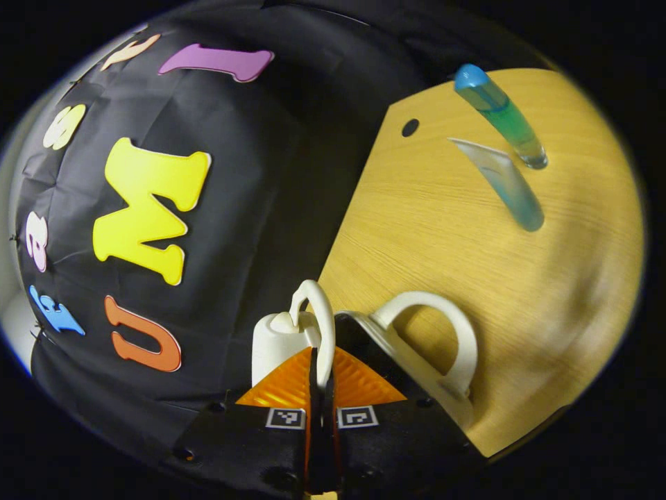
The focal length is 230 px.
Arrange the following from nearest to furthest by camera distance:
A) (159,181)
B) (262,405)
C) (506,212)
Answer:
(262,405) → (506,212) → (159,181)

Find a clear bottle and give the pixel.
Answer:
[501, 118]

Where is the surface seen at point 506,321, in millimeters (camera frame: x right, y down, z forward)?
(176, 81, 163)

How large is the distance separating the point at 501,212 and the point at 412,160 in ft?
0.78

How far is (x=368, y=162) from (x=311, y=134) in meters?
0.17

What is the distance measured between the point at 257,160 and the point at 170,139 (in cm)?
22.7

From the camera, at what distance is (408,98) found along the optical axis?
17.49 inches

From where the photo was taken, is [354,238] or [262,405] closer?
[262,405]

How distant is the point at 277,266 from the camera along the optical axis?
1.740 ft

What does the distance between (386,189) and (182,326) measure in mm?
643

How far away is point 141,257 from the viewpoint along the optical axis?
39.6cm

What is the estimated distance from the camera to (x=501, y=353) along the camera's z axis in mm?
150

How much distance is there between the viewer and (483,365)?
0.532ft

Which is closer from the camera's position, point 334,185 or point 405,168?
point 405,168

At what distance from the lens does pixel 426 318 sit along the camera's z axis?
0.25 metres

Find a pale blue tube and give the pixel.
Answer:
[508,186]

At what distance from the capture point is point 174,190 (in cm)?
38.6

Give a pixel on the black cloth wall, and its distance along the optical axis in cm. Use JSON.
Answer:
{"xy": [241, 229], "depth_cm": 47.0}

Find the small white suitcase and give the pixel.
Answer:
[279,340]

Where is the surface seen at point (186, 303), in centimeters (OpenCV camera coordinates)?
(-37.5, 15.4, 46.8)

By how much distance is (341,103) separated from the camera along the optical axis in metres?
0.46
